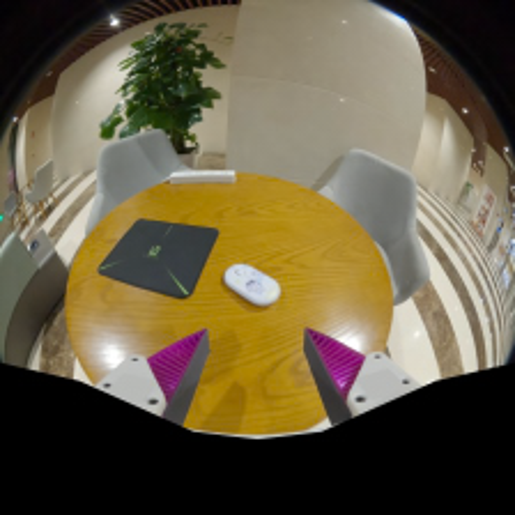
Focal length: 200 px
How far does the round wooden table at (x=300, y=231) lie from the point of view of this shot? Tell me briefly. It's about 50.3 cm away.
What's the actual width across the white mouse at (x=254, y=283)? Tell me briefly. 5.8 cm wide.
What depth does the camera see the dark mouse mat at (x=159, y=251) at? Tell me briefly. Somewhere near 40.6 cm.
Tell me the distance between the camera and the white mouse at (x=254, y=283). Tell me briefly. About 34.3 cm.
